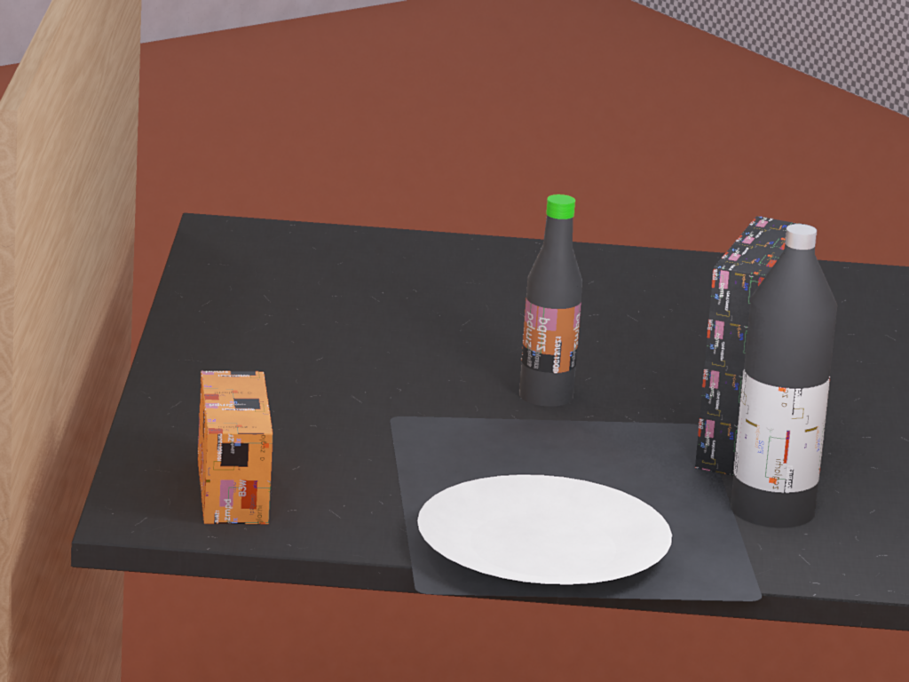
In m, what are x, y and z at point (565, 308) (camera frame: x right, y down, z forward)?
(0.121, -0.035, 4.038)

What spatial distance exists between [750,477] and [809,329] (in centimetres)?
17.6

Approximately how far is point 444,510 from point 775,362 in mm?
367

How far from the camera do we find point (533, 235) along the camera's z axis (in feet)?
21.38

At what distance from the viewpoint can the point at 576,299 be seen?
4044mm

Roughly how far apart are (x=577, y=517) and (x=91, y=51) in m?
0.76

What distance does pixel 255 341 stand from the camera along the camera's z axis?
4.20m

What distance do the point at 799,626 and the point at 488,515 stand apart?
4.743 ft

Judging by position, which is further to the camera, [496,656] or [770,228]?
[496,656]

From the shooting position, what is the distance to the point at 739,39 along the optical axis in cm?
761.9

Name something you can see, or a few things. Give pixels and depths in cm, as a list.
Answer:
- box (234, 448): 371.5 cm

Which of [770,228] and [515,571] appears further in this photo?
[770,228]

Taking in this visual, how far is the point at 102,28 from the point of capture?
13.517 feet

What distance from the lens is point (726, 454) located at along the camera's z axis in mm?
3927

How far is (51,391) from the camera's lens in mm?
3918

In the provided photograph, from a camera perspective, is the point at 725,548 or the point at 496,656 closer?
the point at 725,548

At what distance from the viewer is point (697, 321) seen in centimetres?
434.1

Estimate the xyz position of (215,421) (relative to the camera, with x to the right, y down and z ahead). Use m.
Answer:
(-0.241, 0.081, 3.734)
